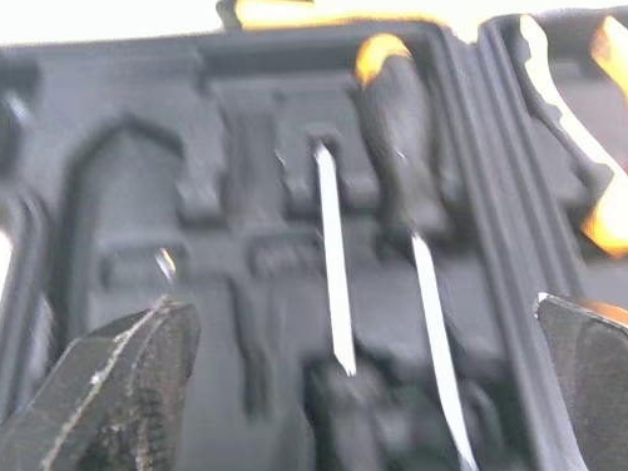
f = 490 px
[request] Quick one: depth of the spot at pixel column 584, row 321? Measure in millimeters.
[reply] about 79 millimeters
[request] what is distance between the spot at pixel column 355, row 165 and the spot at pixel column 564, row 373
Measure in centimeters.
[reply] about 9.7 centimeters
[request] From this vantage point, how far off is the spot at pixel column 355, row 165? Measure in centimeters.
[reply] about 16.4 centimeters
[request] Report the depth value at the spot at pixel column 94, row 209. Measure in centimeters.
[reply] about 16.9 centimeters
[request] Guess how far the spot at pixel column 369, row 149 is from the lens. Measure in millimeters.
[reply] about 168 millimeters
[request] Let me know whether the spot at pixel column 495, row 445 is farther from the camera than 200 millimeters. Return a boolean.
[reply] false
